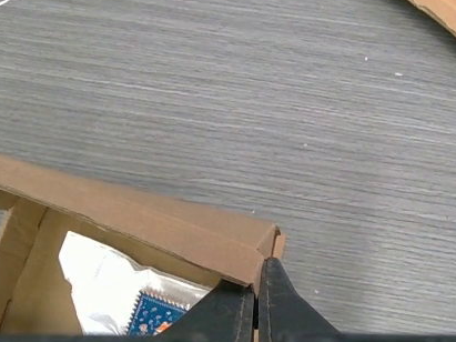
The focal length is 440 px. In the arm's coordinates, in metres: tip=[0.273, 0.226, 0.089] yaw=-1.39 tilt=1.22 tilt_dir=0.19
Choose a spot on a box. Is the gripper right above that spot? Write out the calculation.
Box: at (204, 244)
Where the gripper would land: (262, 299)
Error right in the image ≈ -0.011 m
Error up in the image ≈ -0.005 m, ignoring height (the point only appears above the landing spot because of the viewpoint)
Image right, in the arm's axes = (cos(yaw), sin(yaw)) = (cos(-1.39), sin(-1.39)) = (0.180, -0.984)
Image up, in the arm's axes = (-sin(yaw), cos(yaw)) = (0.984, 0.180)
Move = error right × image right + error up × image up = -0.011 × (0.180, -0.984) + (-0.005) × (0.984, 0.180) = (-0.007, 0.010) m
Target = tip + move = (0.273, 0.226) + (-0.007, 0.010) = (0.266, 0.236) m
Distance to move = √((-0.007)² + 0.010²) = 0.012 m
Lined up (within 0.02 m)? 0.012 < 0.02, so yes
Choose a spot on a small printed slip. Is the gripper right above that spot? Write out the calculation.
Small printed slip: at (155, 313)
Where the gripper would land: (262, 299)
Error right in the image ≈ -0.049 m
Error up in the image ≈ -0.009 m
Image right, in the arm's axes = (cos(yaw), sin(yaw)) = (cos(-1.39), sin(-1.39)) = (0.180, -0.984)
Image up, in the arm's axes = (-sin(yaw), cos(yaw)) = (0.984, 0.180)
Move = error right × image right + error up × image up = -0.049 × (0.180, -0.984) + (-0.009) × (0.984, 0.180) = (-0.018, 0.047) m
Target = tip + move = (0.273, 0.226) + (-0.018, 0.047) = (0.255, 0.273) m
Distance to move = √((-0.018)² + 0.047²) = 0.050 m
Lined up (within 0.02 m)? 0.050 ≥ 0.02, so no
